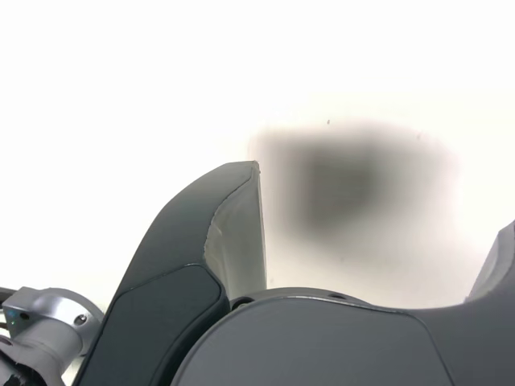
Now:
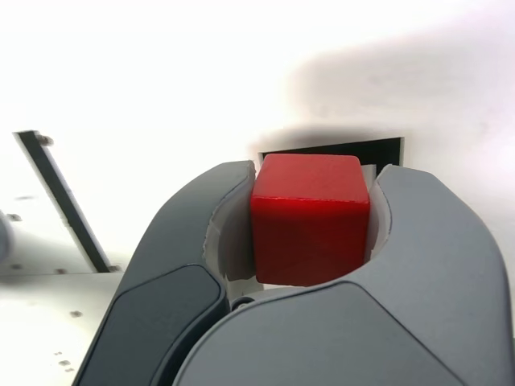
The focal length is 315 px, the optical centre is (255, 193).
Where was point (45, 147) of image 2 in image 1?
hidden
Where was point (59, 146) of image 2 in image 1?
hidden
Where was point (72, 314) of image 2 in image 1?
out of view
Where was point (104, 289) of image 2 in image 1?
out of view
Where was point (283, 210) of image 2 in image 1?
out of view
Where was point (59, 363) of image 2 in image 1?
out of view
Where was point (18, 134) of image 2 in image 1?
hidden
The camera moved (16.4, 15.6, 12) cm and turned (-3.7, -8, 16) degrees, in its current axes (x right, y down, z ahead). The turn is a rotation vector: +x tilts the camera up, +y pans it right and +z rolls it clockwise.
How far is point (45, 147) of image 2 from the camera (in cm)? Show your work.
Match in image 1: hidden, so can't triangulate
Depth by eye ≈ 25.0 cm
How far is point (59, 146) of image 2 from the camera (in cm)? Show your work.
Match in image 1: hidden, so can't triangulate
Depth by eye ≈ 24.8 cm
